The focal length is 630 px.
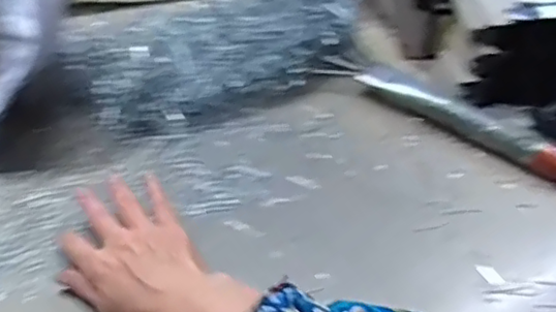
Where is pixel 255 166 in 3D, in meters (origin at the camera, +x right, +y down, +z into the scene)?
(-0.021, 0.010, 0.591)

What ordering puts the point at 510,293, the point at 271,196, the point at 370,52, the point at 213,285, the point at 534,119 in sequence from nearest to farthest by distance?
the point at 213,285 → the point at 510,293 → the point at 271,196 → the point at 534,119 → the point at 370,52

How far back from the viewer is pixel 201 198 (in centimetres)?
56.5

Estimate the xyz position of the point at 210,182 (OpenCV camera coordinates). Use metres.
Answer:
(-0.063, 0.024, 0.581)

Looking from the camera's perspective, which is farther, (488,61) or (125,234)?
(488,61)

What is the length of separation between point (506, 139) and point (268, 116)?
0.711 ft

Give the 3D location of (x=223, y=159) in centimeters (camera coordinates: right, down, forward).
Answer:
(-5.2, 0.4, 59.9)

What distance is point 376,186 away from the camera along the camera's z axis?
1.890 feet

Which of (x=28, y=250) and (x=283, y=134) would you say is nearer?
(x=28, y=250)

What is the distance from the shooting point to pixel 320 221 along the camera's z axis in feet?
1.794

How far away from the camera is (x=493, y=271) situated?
1.696 feet

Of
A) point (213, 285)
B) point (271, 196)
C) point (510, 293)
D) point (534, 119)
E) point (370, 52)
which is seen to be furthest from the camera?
point (370, 52)

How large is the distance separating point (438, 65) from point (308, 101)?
0.143 meters

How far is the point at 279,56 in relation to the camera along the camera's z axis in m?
0.642

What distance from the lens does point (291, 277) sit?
1.688 feet

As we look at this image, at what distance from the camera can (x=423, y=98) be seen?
63.2cm

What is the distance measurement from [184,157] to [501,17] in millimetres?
321

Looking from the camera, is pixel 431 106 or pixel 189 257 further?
pixel 431 106

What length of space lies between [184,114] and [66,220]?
153 millimetres

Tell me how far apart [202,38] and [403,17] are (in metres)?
0.235

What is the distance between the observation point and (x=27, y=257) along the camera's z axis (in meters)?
0.509

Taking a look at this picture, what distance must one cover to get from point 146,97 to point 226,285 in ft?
0.790

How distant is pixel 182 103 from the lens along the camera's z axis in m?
0.608
